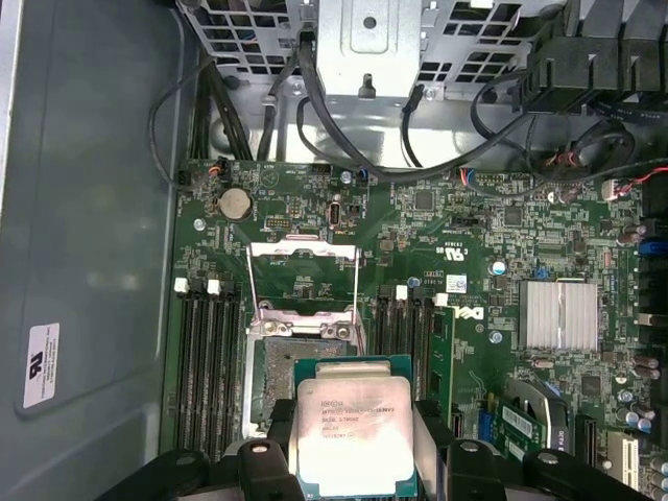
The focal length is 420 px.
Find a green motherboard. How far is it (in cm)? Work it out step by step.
Position in the image: (434, 239)
Edges: (170, 308), (637, 326)
Apparent span = √((637 - 170)² + (326 - 308)²) = 467 px
Real span ≈ 29.9 cm
Distance = focal length × real span / apparent span = 420 × 29.9 / 467 = 26.9 cm
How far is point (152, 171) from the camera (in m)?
0.243
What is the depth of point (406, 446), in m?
0.152
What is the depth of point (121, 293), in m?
0.216
